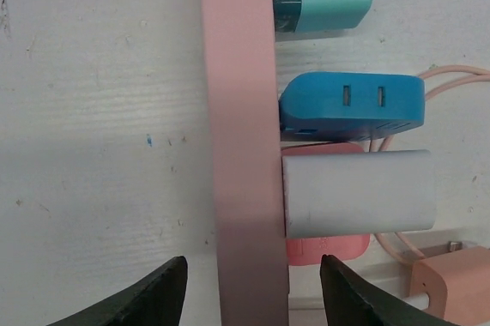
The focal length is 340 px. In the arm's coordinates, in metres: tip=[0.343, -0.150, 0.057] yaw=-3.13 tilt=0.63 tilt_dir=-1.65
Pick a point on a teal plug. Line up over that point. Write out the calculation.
Teal plug: at (299, 13)
Where the gripper would land: (254, 259)
Error right in the picture ≈ 0.020 m
Error up in the picture ≈ 0.106 m
Picture right, in the arm's axes = (cos(yaw), sin(yaw)) = (cos(-3.13), sin(-3.13)) = (-1.000, -0.012)
Picture up, in the arm's axes = (-sin(yaw), cos(yaw)) = (0.012, -1.000)
Move = error right * picture right + error up * picture up = 0.020 * (-1.000, -0.012) + 0.106 * (0.012, -1.000) = (-0.019, -0.106) m
Target = tip + move = (0.343, -0.150) + (-0.019, -0.106) = (0.324, -0.256) m
Distance to move = sqrt((-0.019)^2 + (-0.106)^2) = 0.108 m
Lined up before moving (within 0.02 m)? 0.108 >= 0.02, so no
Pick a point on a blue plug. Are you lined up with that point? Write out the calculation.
Blue plug: at (325, 106)
Where the gripper would land: (254, 259)
Error right in the picture ≈ 0.025 m
Error up in the picture ≈ 0.064 m
Picture right, in the arm's axes = (cos(yaw), sin(yaw)) = (cos(-3.13), sin(-3.13)) = (-1.000, -0.012)
Picture up, in the arm's axes = (-sin(yaw), cos(yaw)) = (0.012, -1.000)
Move = error right * picture right + error up * picture up = 0.025 * (-1.000, -0.012) + 0.064 * (0.012, -1.000) = (-0.024, -0.064) m
Target = tip + move = (0.343, -0.150) + (-0.024, -0.064) = (0.319, -0.214) m
Distance to move = sqrt((-0.024)^2 + (-0.064)^2) = 0.068 m
Lined up (within 0.02 m)? 0.068 >= 0.02, so no
